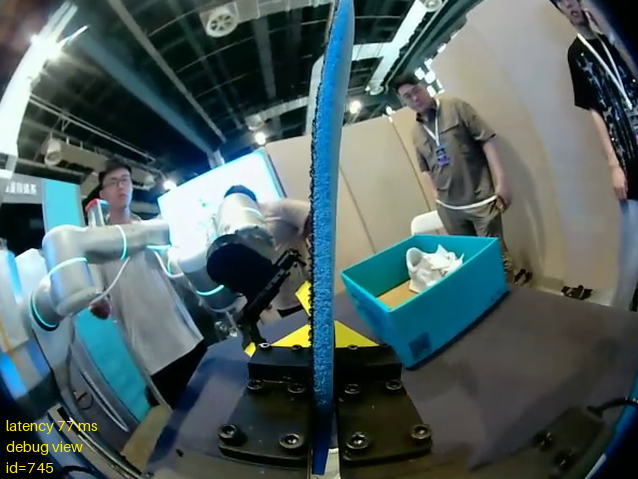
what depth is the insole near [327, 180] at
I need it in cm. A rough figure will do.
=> It's roughly 7 cm from the lens.
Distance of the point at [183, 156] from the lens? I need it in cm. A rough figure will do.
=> It's about 526 cm away.
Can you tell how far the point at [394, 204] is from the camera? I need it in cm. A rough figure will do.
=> The camera is 228 cm from the point at [394, 204].
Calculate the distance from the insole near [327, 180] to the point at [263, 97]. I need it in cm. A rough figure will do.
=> My estimate is 612 cm.
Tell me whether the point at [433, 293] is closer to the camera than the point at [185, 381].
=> yes
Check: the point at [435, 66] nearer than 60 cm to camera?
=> no
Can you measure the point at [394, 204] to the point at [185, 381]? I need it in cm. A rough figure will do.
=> Around 229 cm.
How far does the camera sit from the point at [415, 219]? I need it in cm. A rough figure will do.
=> The depth is 181 cm.
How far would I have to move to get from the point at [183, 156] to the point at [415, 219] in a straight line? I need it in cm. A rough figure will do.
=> I get 616 cm.
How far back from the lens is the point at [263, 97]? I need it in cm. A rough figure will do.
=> Roughly 483 cm.
